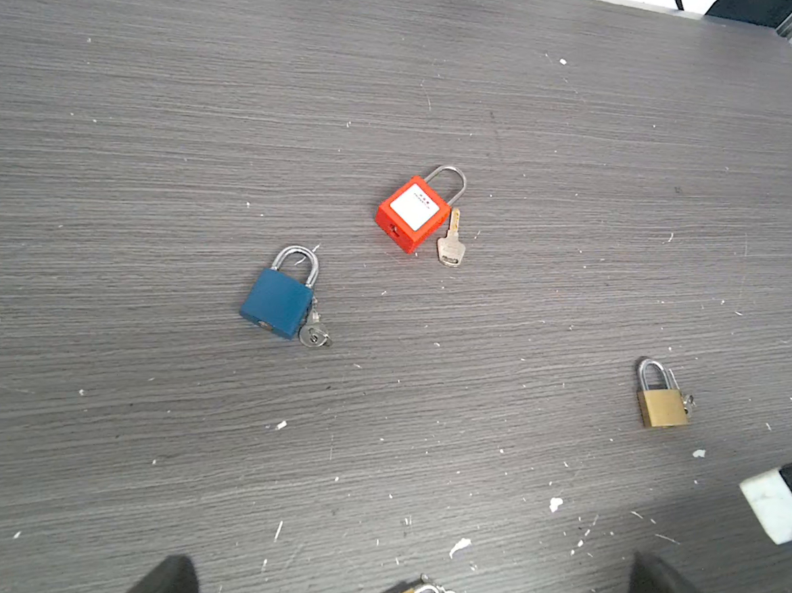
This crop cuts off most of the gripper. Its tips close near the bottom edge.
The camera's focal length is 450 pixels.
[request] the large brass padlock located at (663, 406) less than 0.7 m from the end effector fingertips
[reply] yes
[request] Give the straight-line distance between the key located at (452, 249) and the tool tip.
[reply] ~0.30 m
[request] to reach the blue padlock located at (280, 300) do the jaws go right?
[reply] no
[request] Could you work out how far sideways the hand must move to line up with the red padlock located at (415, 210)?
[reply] 0.01 m right
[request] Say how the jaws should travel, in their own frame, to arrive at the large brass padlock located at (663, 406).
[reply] 0.20 m right; 0.13 m down; 0.23 m forward
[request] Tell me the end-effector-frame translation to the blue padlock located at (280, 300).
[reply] 0.08 m left; 0.03 m down; 0.22 m forward
